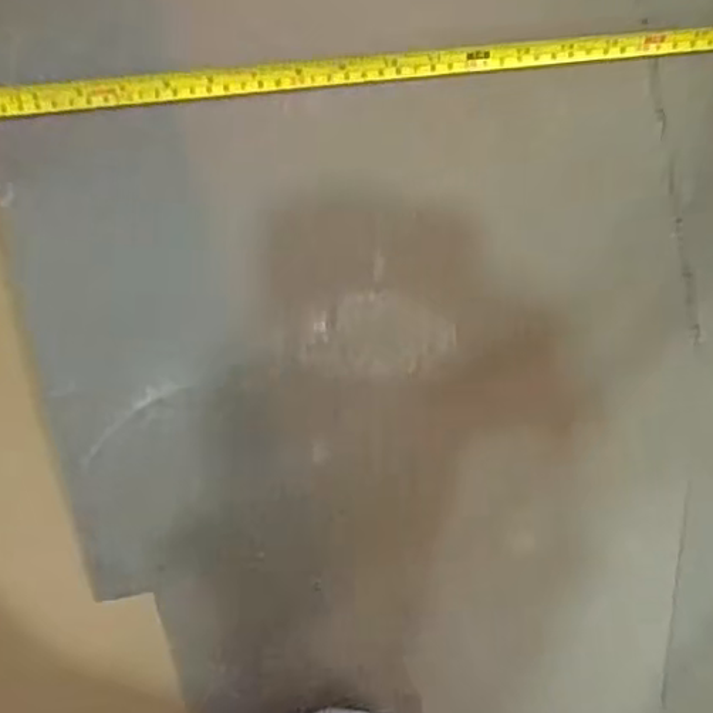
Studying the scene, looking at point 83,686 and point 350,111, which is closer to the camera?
point 350,111

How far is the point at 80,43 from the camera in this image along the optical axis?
1.703 ft

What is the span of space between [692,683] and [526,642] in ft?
0.355

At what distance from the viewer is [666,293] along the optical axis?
0.477m

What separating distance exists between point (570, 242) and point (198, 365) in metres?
0.236

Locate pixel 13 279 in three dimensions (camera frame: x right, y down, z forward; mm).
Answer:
(-207, -48, 520)

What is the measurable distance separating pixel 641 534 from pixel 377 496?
0.550 ft

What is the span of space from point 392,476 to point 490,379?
0.277 feet

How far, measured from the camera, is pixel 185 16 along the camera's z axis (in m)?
0.512

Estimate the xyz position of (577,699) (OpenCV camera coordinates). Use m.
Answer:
(0.143, 0.221, 0.536)

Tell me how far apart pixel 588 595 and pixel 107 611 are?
0.306m

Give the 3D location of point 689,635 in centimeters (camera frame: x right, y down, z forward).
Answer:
(21.1, 17.7, 51.7)

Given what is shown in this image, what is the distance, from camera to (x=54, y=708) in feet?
1.781

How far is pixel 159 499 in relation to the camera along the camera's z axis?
526mm

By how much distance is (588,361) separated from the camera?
19.39 inches

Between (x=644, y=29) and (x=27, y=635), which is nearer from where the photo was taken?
(x=644, y=29)

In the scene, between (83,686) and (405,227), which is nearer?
(405,227)

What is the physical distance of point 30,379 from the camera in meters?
0.543

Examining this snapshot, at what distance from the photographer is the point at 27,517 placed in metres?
0.552

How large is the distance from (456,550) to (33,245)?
0.318 meters

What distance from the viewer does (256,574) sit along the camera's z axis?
528mm
